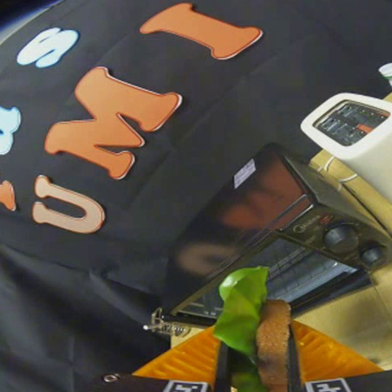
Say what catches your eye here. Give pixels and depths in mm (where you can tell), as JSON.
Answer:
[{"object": "white pop-up toaster", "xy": [381, 145], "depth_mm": 249}, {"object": "toaster oven", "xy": [291, 242]}, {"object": "food", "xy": [262, 327]}]

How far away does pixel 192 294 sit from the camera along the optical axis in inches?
13.39

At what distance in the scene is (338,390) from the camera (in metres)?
0.049

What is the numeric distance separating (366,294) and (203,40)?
0.645 metres

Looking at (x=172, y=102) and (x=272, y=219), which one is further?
(x=172, y=102)

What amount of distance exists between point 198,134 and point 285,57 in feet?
1.015

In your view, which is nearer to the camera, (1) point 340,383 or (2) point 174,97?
(1) point 340,383

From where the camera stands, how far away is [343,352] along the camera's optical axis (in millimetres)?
77

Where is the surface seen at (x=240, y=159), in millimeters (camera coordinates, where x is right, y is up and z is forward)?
(116, 114, 709)

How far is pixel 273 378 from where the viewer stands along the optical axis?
0.094 meters

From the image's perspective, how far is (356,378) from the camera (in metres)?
0.052

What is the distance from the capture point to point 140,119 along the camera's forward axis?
2.117 feet

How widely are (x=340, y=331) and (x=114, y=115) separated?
70.8cm

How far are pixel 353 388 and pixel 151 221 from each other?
0.856 m

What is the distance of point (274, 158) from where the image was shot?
363mm

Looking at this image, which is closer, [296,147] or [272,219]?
[272,219]

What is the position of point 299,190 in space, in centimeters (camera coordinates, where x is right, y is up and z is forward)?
(10.5, 0.8, 25.7)

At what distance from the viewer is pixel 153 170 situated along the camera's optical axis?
2.456ft
